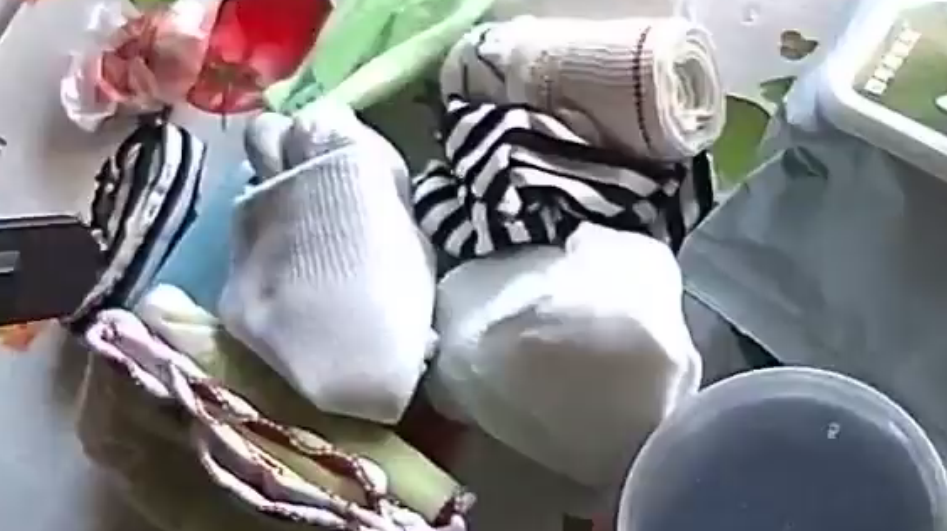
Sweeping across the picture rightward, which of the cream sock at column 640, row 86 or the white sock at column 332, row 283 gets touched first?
The white sock.
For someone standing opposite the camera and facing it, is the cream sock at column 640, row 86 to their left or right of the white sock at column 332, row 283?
Left.
